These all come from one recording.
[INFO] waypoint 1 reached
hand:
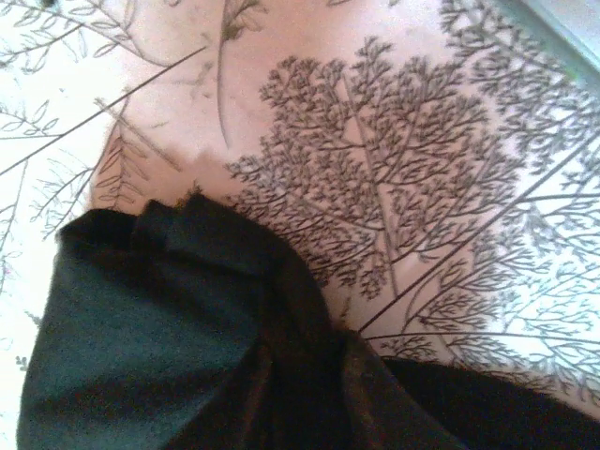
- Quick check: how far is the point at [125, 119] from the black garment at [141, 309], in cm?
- The distance is about 4.9 centimetres.
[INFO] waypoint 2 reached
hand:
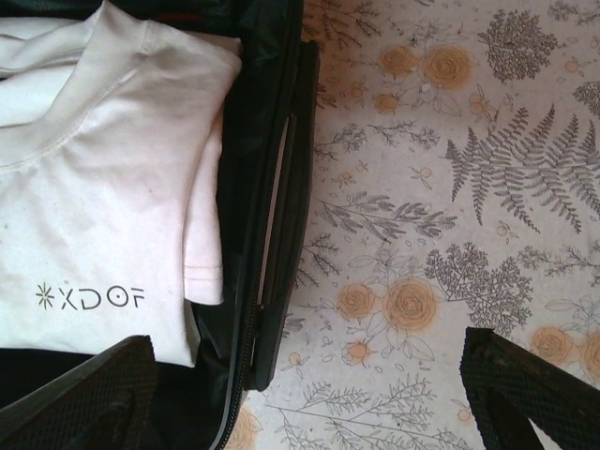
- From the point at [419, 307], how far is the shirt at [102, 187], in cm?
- Best guess: 23.2 centimetres.
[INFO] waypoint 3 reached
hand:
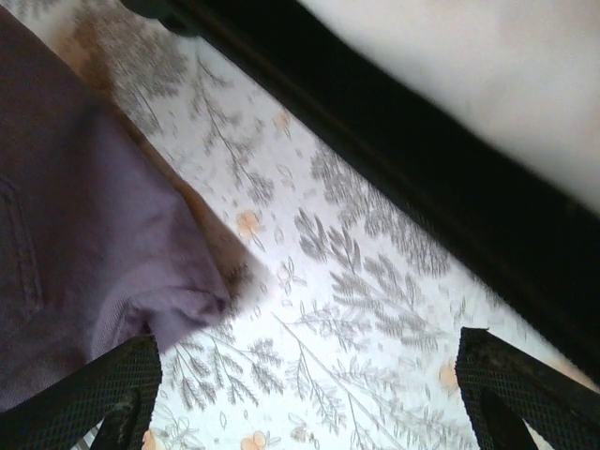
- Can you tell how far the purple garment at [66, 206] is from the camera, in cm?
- Maybe 21.5 centimetres.
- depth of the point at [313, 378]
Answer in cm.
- 21.5 centimetres, roughly.
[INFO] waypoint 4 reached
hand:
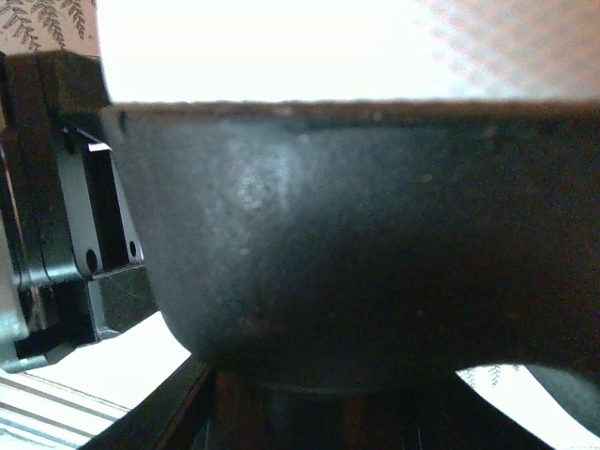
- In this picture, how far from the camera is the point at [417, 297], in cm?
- About 5.5 centimetres from the camera.
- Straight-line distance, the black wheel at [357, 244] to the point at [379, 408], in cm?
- approx 3.5 centimetres
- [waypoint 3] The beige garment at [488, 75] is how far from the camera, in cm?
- The beige garment at [488, 75] sits about 12.6 centimetres away.
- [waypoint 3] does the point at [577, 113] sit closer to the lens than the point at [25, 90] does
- yes
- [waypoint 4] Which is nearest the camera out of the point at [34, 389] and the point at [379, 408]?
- The point at [379, 408] is closest.
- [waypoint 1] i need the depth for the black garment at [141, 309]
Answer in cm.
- Roughly 9.3 centimetres.
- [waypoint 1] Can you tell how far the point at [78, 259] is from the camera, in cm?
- About 9.4 centimetres from the camera.
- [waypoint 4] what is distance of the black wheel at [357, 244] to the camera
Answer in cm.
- Somewhere near 5.2 centimetres.
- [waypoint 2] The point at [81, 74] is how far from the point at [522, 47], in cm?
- 32.7 centimetres or so.
